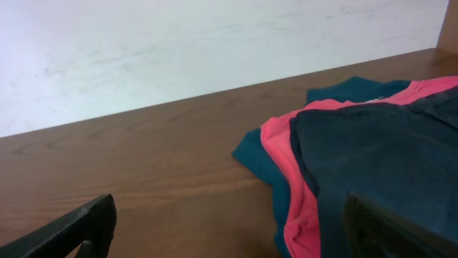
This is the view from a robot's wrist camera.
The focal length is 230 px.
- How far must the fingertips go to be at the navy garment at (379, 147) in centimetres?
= 25.8
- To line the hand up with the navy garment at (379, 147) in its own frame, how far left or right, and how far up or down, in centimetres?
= 18.2 right and 6.6 down
